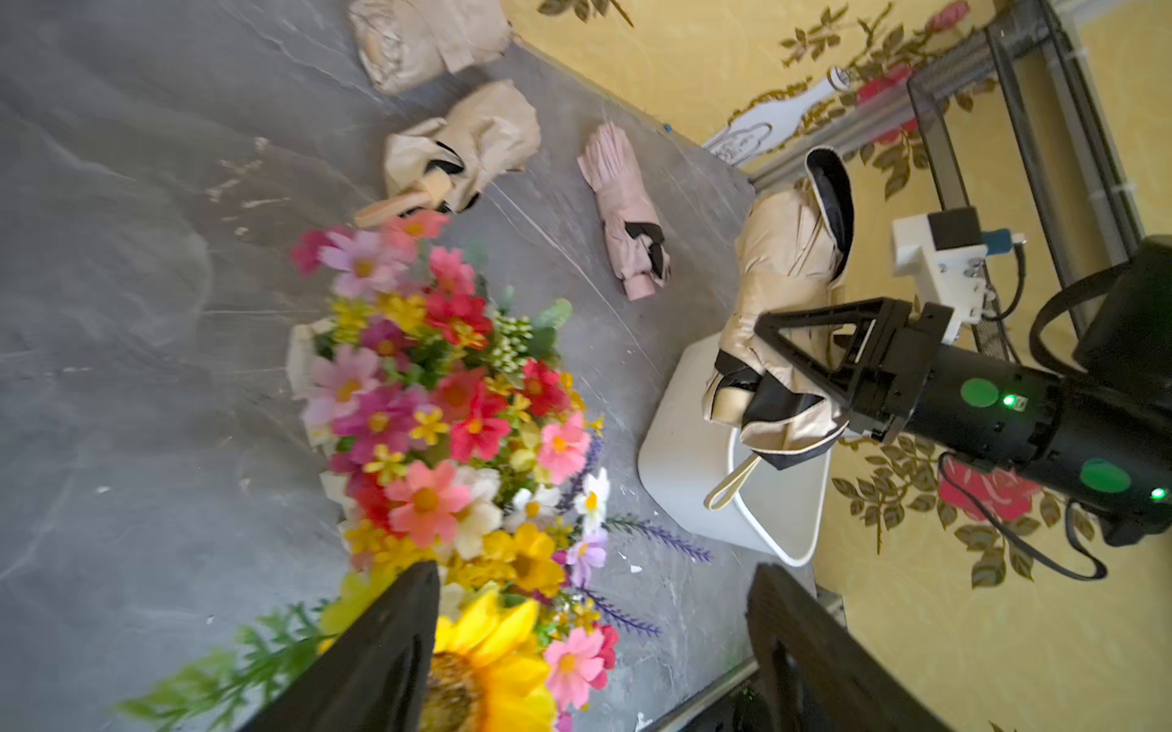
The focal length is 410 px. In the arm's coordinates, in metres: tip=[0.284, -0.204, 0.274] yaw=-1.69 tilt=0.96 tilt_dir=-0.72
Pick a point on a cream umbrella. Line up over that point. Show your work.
Cream umbrella: pixel (786, 267)
Spot straight below the gripper: (453, 542)
Error right in the picture: about 0.209 m
Error up in the picture: about 0.157 m
Picture right, in the arm's axes = (cos(yaw), sin(yaw)) = (cos(-1.69), sin(-1.69)) = (-0.119, -0.993)
Picture up, in the arm's axes = (-sin(yaw), cos(yaw)) = (0.993, -0.119)
Move = error right * picture right + error up * picture up = 0.209 * (-0.119, -0.993) + 0.157 * (0.993, -0.119) = (0.131, -0.226) m
Target = tip + move = (0.284, -0.204) + (0.131, -0.226) = (0.415, -0.430) m
Distance to move = sqrt(0.131^2 + (-0.226)^2) = 0.261 m
Lined up to begin with (within 0.02 m)? 0.261 >= 0.02, so no
